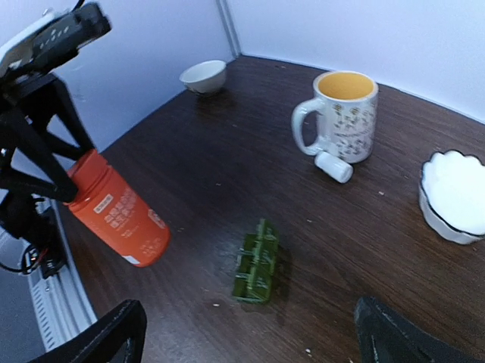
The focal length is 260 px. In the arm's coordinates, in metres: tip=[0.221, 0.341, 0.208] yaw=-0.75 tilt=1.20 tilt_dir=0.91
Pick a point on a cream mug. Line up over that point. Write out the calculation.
Cream mug: pixel (344, 103)
Where the gripper would land: (293, 354)
Gap right in the image ≈ 0.108 m
Gap up in the image ≈ 0.248 m
Image right, in the arm's axes = (cos(yaw), sin(yaw)) = (cos(-0.75), sin(-0.75)) = (0.732, -0.682)
Image up, in the arm's axes = (-sin(yaw), cos(yaw)) = (0.682, 0.732)
Move = gap right * image right + gap up * image up = 0.108 * (0.732, -0.682) + 0.248 * (0.682, 0.732) = (0.248, 0.108) m
Goal = tip + move = (0.221, 0.341) + (0.248, 0.108) = (0.469, 0.449) m
Distance to move = sqrt(0.248^2 + 0.108^2) = 0.270 m
Lined up to begin with (within 0.02 m)? 0.270 >= 0.02, so no
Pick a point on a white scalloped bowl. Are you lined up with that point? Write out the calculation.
White scalloped bowl: pixel (452, 187)
Where the gripper would land: (293, 354)
Gap right in the image ≈ 0.259 m
Gap up in the image ≈ 0.168 m
Image right, in the arm's axes = (cos(yaw), sin(yaw)) = (cos(-0.75), sin(-0.75)) = (0.732, -0.682)
Image up, in the arm's axes = (-sin(yaw), cos(yaw)) = (0.682, 0.732)
Move = gap right * image right + gap up * image up = 0.259 * (0.732, -0.682) + 0.168 * (0.682, 0.732) = (0.304, -0.054) m
Goal = tip + move = (0.221, 0.341) + (0.304, -0.054) = (0.525, 0.287) m
Distance to move = sqrt(0.304^2 + (-0.054)^2) = 0.309 m
Lined up (within 0.02 m)? 0.309 >= 0.02, so no
